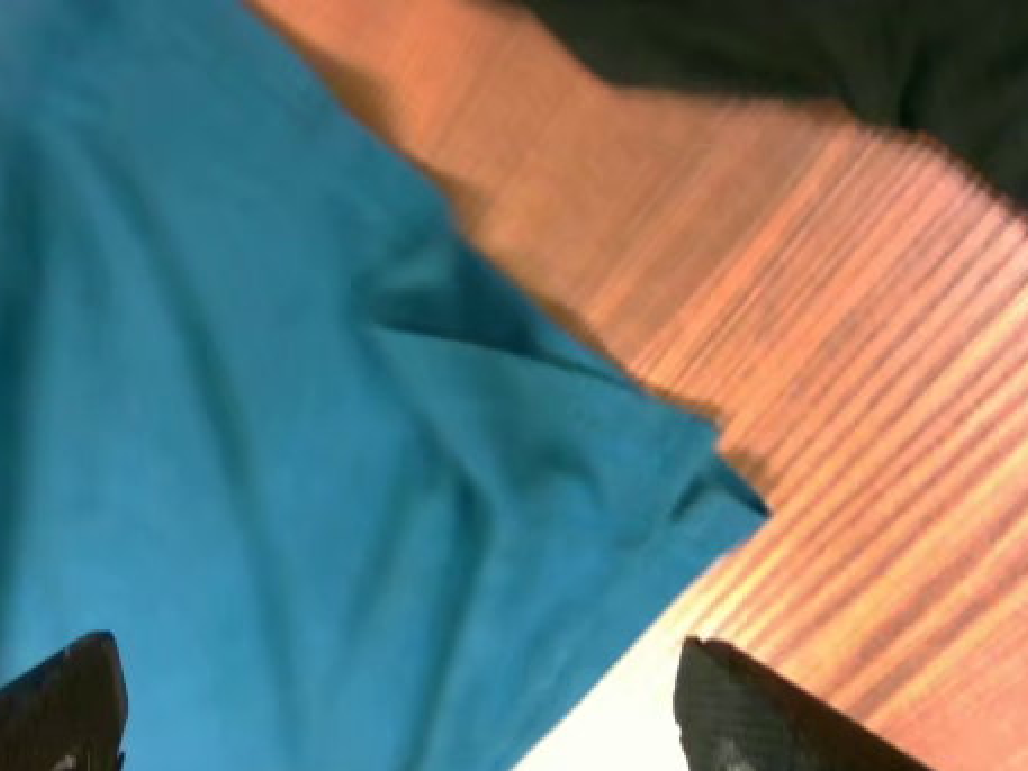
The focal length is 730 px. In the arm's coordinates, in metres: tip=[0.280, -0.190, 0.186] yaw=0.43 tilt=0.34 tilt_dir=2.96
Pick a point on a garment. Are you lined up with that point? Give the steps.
Garment: at (995, 75)
Spot straight below the gripper: (565, 377)
Gap right in the image ≈ 0.121 m
Gap up in the image ≈ 0.100 m
Image right, in the arm's axes = (cos(yaw), sin(yaw)) = (cos(0.43), sin(0.43)) = (0.909, 0.417)
Image up, in the arm's axes = (-sin(yaw), cos(yaw)) = (-0.417, 0.909)
Move = gap right × image right + gap up × image up = 0.121 × (0.909, 0.417) + 0.100 × (-0.417, 0.909) = (0.068, 0.141) m
Target = tip + move = (0.280, -0.190) + (0.068, 0.141) = (0.348, -0.049) m
Length of the move = √(0.068² + 0.141²) = 0.157 m
Lined up (within 0.02 m)? 0.157 ≥ 0.02, so no
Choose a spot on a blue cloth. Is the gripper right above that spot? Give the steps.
Blue cloth: at (259, 450)
Spot straight below the gripper: (565, 377)
Gap right in the image ≈ -0.135 m
Gap up in the image ≈ -0.043 m
Image right, in the arm's axes = (cos(yaw), sin(yaw)) = (cos(0.43), sin(0.43)) = (0.909, 0.417)
Image up, in the arm's axes = (-sin(yaw), cos(yaw)) = (-0.417, 0.909)
Move = gap right × image right + gap up × image up = -0.135 × (0.909, 0.417) + (-0.043) × (-0.417, 0.909) = (-0.105, -0.095) m
Target = tip + move = (0.280, -0.190) + (-0.105, -0.095) = (0.175, -0.285) m
Length of the move = √((-0.105)² + (-0.095)²) = 0.142 m
Lined up (within 0.02 m)? 0.142 ≥ 0.02, so no
